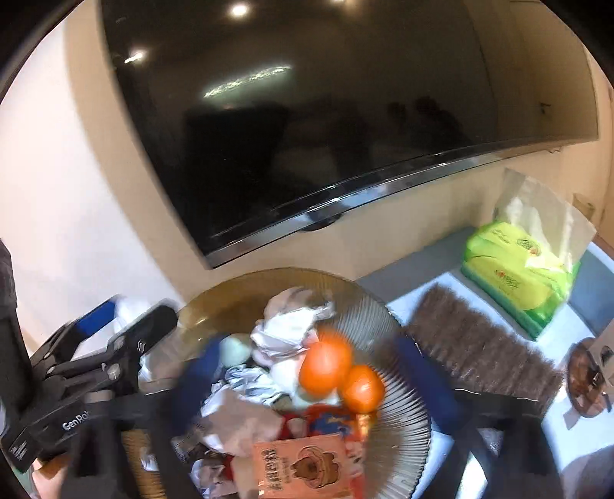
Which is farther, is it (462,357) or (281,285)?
(281,285)

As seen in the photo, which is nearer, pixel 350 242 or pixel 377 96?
pixel 377 96

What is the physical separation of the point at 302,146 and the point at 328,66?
0.069 m

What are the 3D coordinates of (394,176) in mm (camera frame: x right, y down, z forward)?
(72, -78, 179)

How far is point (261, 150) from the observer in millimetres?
149

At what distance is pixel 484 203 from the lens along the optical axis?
313 millimetres

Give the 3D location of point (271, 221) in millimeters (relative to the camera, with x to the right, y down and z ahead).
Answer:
(-28, -37, 176)

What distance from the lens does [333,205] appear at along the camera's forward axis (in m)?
0.179

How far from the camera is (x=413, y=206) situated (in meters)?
0.296

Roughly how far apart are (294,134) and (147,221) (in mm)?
202

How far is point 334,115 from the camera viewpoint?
0.484ft

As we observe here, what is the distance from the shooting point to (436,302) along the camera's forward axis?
0.788 ft

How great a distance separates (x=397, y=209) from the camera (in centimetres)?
29.5

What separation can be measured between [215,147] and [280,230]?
0.080m

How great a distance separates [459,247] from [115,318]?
1.499ft

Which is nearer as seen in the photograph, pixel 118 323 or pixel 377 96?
pixel 377 96

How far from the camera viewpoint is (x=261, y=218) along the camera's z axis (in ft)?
0.568

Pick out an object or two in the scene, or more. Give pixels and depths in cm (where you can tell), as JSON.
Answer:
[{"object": "snack packet", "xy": [299, 465]}, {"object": "large black TV screen", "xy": [307, 115], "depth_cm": 14.4}, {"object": "amber ribbed glass bowl", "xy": [269, 278]}, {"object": "brown bristly mat", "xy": [472, 346], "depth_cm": 18.7}, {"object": "mandarin", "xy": [363, 388]}, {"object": "green tissue pack", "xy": [514, 276]}]
